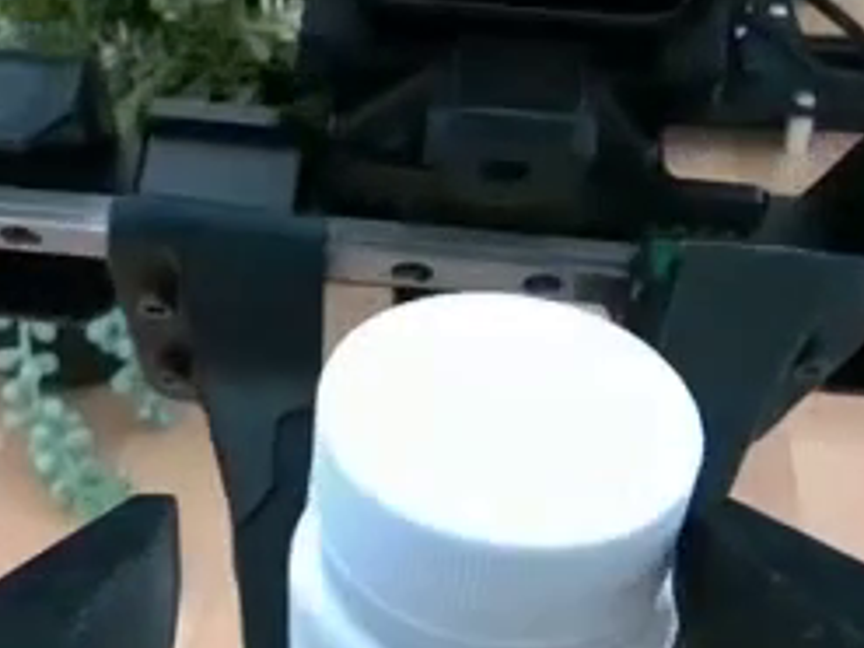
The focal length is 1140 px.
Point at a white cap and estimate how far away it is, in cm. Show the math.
Pixel: (505, 415)
Opposite edges: (316, 455), (689, 491)
Span in pixels = sqrt((689 - 316)**2 + (491 - 455)**2) = 375 px
Actual span ~ 3.3 cm
Distance = focal length * actual span / span in pixels = 1140 * 3.3 / 375 = 10.0 cm
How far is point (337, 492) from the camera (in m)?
0.10
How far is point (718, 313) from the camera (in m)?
0.15
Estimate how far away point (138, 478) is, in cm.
39.8
